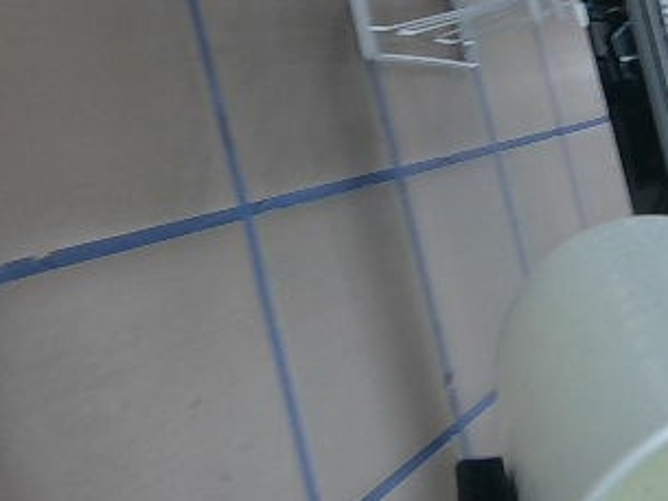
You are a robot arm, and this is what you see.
In camera coordinates, the spot at (480, 226) has a depth of 1068 millimeters.
The z-distance from the camera to the spot at (226, 307) is 704 millimeters.
The depth of the spot at (53, 228) is 593 millimeters.
